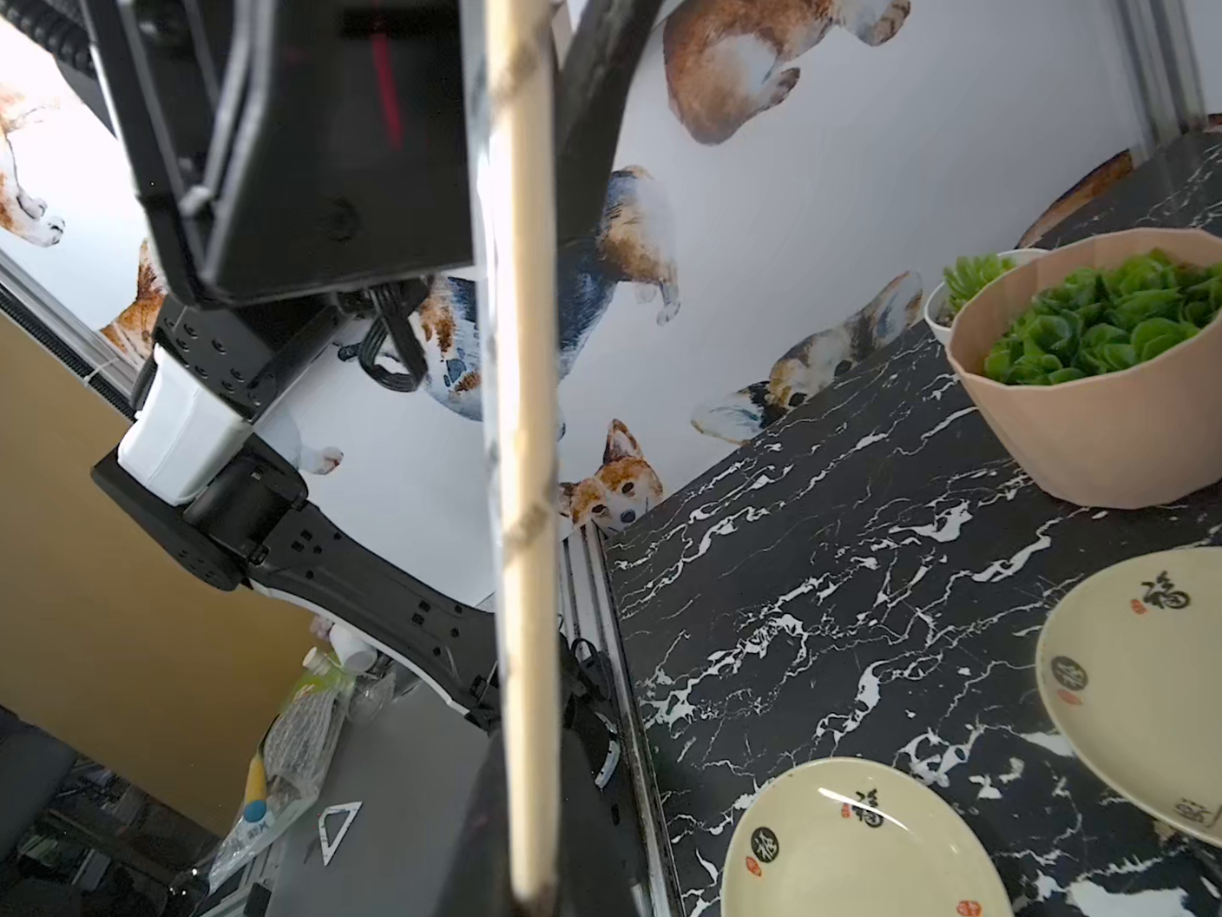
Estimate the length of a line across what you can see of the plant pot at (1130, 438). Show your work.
Actual size ~ 16.2 cm
Edge pixels: (1100, 235), (1100, 506)
Size in pixels = 506 - 235 = 271 px
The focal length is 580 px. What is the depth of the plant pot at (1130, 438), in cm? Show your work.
Depth = focal length * actual size / size in pixels = 580 * 16.2 / 271 = 34.7 cm
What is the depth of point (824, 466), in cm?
57.2
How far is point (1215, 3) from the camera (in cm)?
51.2
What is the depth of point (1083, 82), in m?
0.580
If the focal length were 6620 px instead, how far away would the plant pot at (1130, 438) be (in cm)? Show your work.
Depth = focal length * actual size / size in pixels = 6620 * 16.2 / 271 = 395.7 cm
